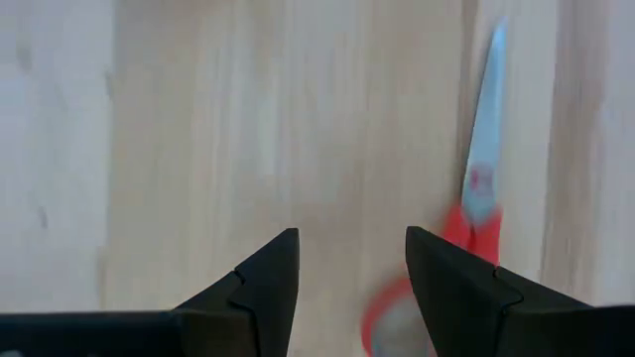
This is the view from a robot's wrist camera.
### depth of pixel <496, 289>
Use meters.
It's about 0.063 meters away.

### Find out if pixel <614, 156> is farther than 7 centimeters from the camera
yes

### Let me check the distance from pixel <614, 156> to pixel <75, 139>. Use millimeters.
It's about 285 millimeters.

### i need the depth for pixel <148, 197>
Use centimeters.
The depth is 17.5 centimeters.

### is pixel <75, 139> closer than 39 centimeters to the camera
yes

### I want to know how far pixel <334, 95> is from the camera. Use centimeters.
Roughly 16.9 centimeters.

